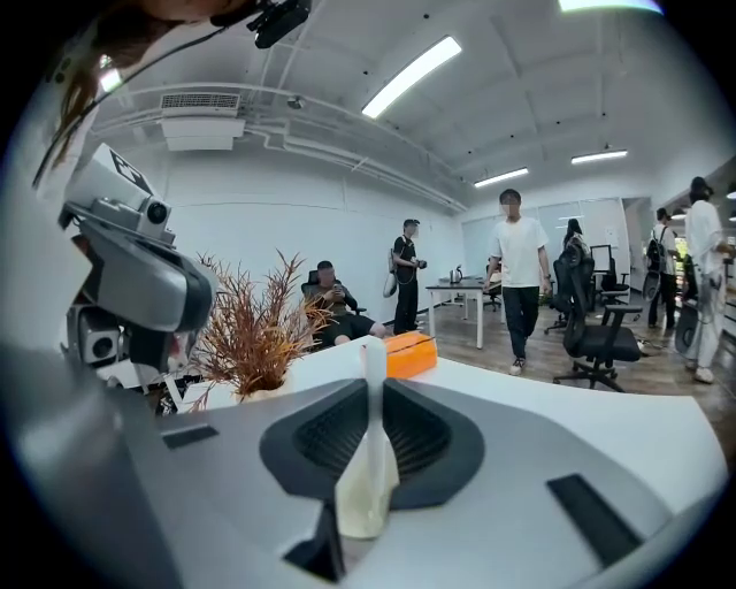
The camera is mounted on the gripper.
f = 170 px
How far does the camera sit from the surface at (x=311, y=204)?
a. 7.7 feet b. 4.0 feet c. 14.8 feet d. 28.6 feet

a

Camera distance of the surface at (x=328, y=362)?
a. 1.5 feet b. 0.8 feet

a

how far away is the surface at (x=268, y=224) from the camera in this shot
a. 20.4 feet b. 11.6 feet c. 6.6 feet

c

Please tell me the depth of the surface at (x=445, y=264) as seen from the camera.
a. 29.8 feet b. 14.4 feet

b

Kindly provide the distance between the surface at (x=268, y=224) and the surface at (x=384, y=194).
a. 3.8 feet b. 7.2 feet

b

For the surface at (x=268, y=388) and the surface at (x=384, y=194), whose distance to the camera is larger?
a. the surface at (x=268, y=388) b. the surface at (x=384, y=194)

b

